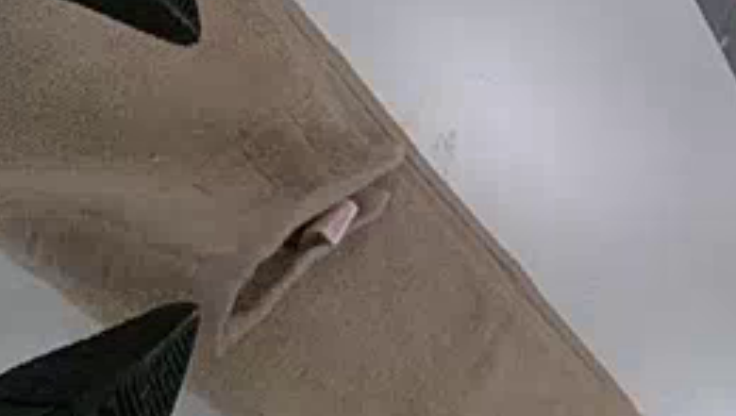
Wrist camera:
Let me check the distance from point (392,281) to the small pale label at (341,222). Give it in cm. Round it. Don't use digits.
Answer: five centimetres
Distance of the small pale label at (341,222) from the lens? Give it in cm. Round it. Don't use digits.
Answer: thirty-two centimetres
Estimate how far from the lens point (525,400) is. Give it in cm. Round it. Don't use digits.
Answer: thirty-nine centimetres
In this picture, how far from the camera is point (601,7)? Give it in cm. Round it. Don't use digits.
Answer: forty-four centimetres
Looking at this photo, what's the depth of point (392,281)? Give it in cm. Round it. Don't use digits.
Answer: thirty-five centimetres
